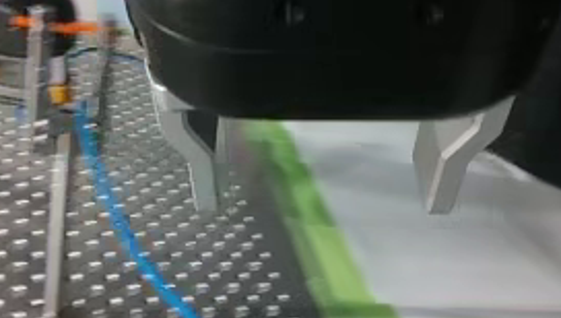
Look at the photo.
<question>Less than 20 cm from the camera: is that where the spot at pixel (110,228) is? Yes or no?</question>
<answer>no</answer>
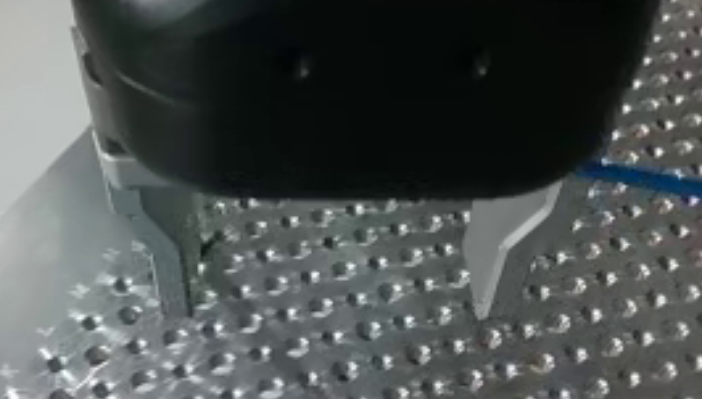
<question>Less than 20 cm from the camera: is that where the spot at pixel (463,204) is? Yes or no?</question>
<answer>no</answer>
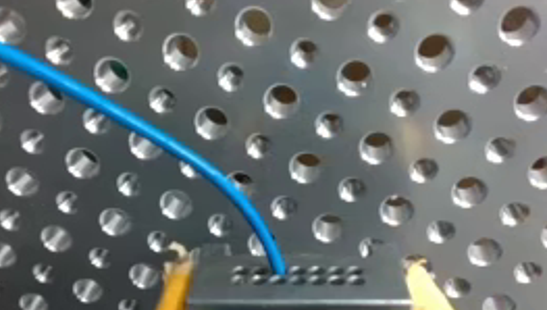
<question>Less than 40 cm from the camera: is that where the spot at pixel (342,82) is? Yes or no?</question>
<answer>yes</answer>
